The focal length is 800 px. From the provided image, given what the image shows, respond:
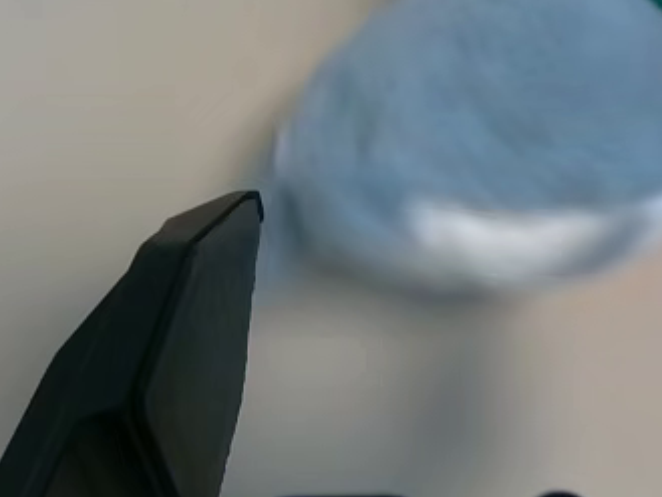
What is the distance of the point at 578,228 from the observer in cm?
13.4

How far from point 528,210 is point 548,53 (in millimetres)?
28

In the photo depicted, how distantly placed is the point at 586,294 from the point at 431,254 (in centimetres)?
7.1

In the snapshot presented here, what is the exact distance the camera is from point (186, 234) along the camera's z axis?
0.11 meters

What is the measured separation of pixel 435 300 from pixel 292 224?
1.52 inches

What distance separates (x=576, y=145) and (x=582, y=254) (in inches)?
0.82

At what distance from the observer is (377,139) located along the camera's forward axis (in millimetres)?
141

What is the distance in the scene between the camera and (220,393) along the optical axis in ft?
0.35

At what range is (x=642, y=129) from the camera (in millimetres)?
130

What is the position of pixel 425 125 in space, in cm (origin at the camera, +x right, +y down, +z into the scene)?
(1.6, -2.1, 13.6)

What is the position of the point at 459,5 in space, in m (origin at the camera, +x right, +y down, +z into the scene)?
(0.024, -0.045, 0.141)

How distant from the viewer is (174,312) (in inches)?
3.67

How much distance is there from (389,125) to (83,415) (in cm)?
7.7

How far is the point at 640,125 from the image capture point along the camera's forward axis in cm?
13.0

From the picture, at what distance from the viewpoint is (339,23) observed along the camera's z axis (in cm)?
22.2

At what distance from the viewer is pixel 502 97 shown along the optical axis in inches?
5.26

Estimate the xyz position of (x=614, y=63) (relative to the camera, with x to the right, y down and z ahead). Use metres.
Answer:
(0.050, -0.033, 0.133)
